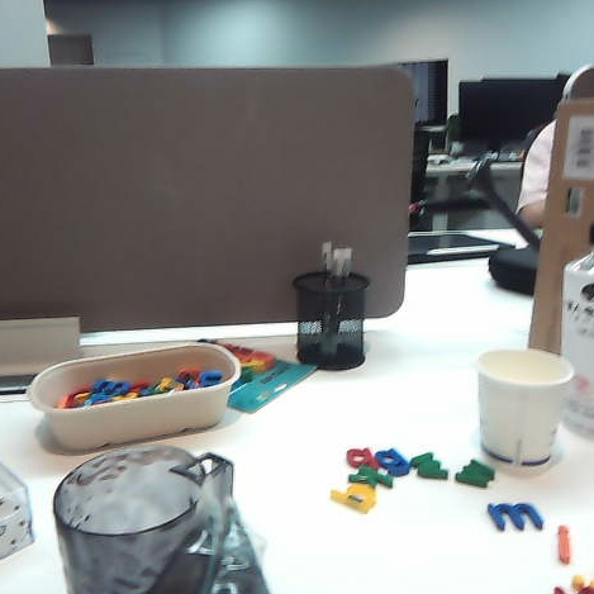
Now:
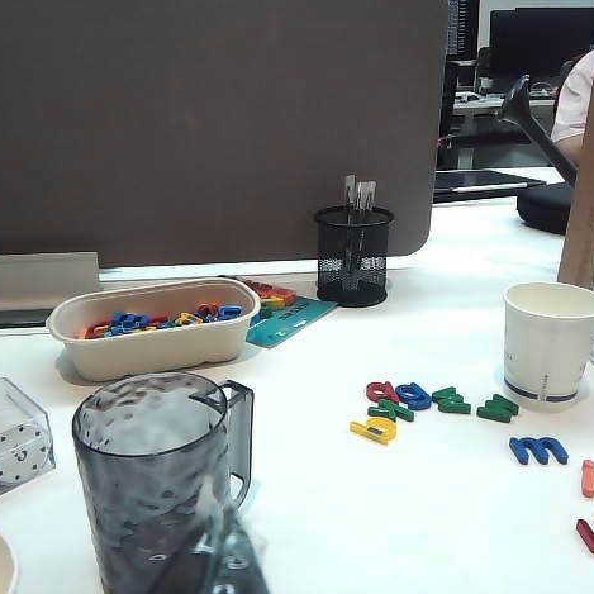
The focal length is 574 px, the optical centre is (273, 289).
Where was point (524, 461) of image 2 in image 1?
[502, 528]
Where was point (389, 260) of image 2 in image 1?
[366, 322]
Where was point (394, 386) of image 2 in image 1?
[373, 452]
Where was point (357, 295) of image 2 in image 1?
[336, 358]
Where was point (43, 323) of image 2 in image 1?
[24, 390]
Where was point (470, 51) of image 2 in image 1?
[441, 117]
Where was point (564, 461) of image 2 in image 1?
[540, 527]
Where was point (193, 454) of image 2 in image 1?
[173, 531]
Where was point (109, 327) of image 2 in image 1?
[90, 394]
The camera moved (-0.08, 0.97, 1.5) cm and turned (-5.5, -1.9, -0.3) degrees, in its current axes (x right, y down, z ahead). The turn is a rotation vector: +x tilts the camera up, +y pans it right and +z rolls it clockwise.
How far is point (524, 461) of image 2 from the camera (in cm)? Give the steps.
Same point in image 1: (502, 528)
Lens distortion: small
With the camera's turn undone = (502, 528) rotated by (5.5, 1.9, 0.3) degrees = (515, 470)
Shift in x = 515 − 524 = -9 px, too small to triangulate
Depth by eye ≈ 38.9 cm
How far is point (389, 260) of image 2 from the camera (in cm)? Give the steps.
Same point in image 1: (366, 322)
Lens distortion: small
With the camera's turn undone = (366, 322) rotated by (5.5, 1.9, 0.3) degrees = (386, 267)
Shift in y = 267 − 260 = 7 px, too small to triangulate
Depth by eye ≈ 80.3 cm
